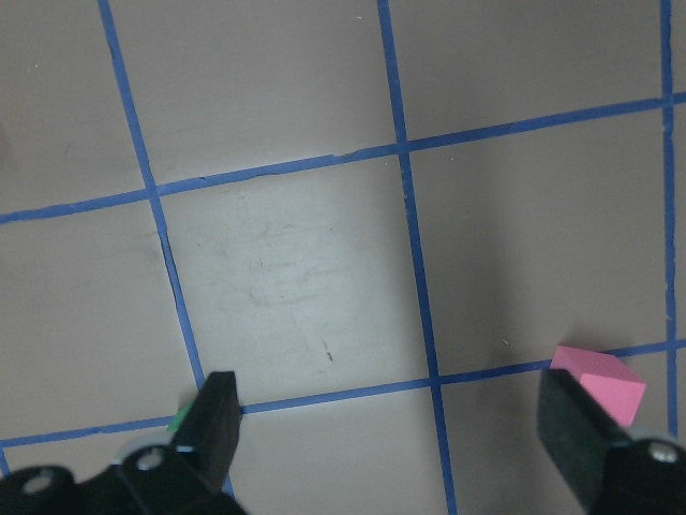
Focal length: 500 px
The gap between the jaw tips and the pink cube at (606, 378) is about 36.3 centimetres.
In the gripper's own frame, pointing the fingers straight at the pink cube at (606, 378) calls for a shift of 20.8 centimetres right and 12.6 centimetres down.
